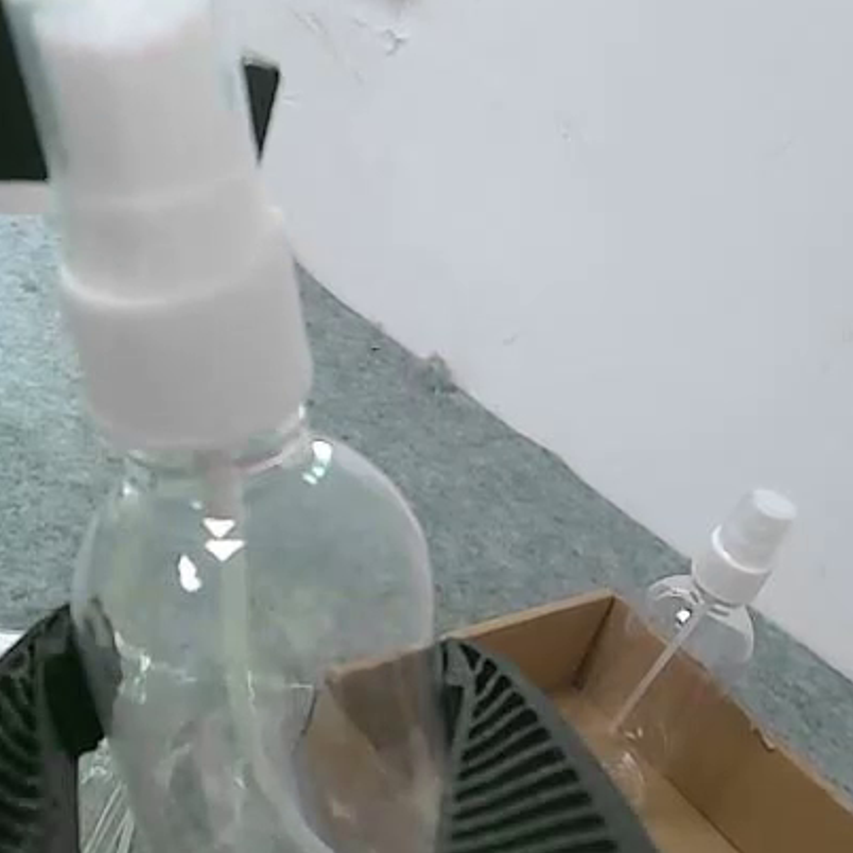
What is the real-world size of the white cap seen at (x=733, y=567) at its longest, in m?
0.041 metres.
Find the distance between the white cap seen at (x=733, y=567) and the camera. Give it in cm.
32.2 centimetres.
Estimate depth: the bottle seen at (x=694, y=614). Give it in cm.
34.1 centimetres.
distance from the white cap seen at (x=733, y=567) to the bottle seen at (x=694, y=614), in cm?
2.8 centimetres.
